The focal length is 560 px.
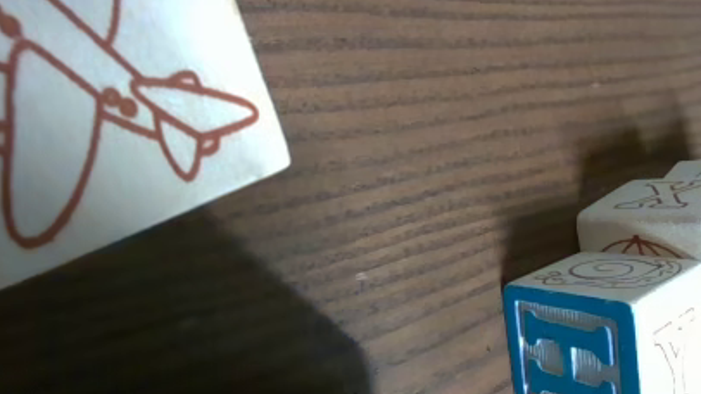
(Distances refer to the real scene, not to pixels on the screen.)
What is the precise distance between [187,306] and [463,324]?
57 mm

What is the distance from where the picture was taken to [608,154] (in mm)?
143

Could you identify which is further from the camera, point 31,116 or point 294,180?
point 294,180

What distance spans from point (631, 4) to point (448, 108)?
0.251 feet

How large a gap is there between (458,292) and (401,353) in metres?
0.02

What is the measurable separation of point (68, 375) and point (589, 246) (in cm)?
11.2

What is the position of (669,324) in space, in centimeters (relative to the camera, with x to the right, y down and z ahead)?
(6.0, 2.4, 10.1)

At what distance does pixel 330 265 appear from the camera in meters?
0.10

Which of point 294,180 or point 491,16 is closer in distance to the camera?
point 294,180

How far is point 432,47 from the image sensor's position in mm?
109

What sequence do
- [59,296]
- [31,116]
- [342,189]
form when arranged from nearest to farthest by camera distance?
1. [31,116]
2. [59,296]
3. [342,189]

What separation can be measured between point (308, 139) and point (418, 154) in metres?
0.02

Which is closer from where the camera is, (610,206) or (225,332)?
(225,332)

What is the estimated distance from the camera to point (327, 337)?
0.308 ft

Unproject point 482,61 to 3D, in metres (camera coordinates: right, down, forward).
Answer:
(0.027, -0.028, 0.117)

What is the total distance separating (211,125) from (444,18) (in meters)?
0.07

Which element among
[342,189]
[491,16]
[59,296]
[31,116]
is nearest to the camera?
[31,116]

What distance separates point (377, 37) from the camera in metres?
0.10

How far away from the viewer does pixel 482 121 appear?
0.12 meters

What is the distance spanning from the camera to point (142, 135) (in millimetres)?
49

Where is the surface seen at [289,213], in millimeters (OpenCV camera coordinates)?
(-10, 3, 90)

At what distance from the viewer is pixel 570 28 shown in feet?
0.44

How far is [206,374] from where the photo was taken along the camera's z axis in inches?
3.23
